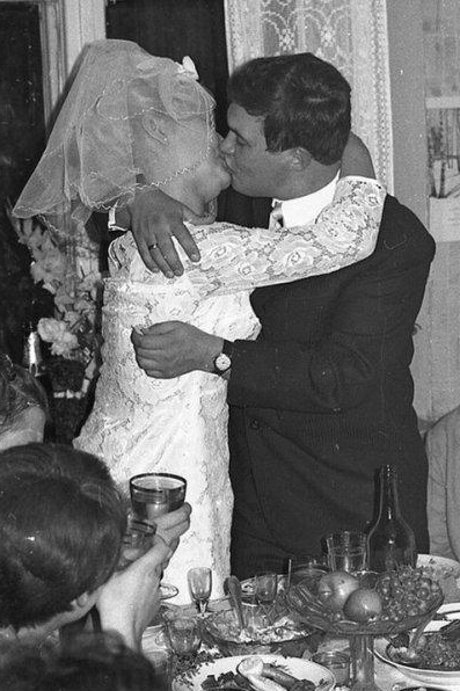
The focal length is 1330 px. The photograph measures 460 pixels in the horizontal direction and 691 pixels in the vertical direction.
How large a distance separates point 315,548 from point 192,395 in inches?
18.4

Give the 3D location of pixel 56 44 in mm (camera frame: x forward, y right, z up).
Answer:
(3806, -501, 866)

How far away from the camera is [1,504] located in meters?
1.62

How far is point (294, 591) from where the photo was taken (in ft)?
7.07

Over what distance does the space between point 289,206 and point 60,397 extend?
1.07m

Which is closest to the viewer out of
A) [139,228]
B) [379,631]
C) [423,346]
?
[379,631]

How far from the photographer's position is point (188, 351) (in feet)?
8.39

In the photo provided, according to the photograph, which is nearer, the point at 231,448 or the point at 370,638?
the point at 370,638

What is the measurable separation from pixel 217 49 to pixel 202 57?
0.05 m

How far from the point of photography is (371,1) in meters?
3.60

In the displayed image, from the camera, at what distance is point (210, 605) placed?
2.49m

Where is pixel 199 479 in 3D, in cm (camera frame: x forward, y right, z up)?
(267, -6, -27)

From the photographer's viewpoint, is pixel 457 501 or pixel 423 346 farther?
pixel 423 346

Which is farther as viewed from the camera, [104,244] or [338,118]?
[104,244]

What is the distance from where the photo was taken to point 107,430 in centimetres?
269

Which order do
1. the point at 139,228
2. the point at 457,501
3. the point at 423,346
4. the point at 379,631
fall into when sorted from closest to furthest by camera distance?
the point at 379,631 < the point at 139,228 < the point at 457,501 < the point at 423,346

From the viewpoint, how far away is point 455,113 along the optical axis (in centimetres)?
386

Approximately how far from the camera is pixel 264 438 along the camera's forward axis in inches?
113

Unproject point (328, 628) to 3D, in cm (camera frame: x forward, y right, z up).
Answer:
(205, 15, -43)

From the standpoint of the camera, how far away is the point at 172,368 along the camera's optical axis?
2.55 metres

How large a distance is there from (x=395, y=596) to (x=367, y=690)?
150 mm

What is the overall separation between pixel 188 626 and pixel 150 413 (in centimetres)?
55

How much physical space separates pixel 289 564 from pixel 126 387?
508 millimetres
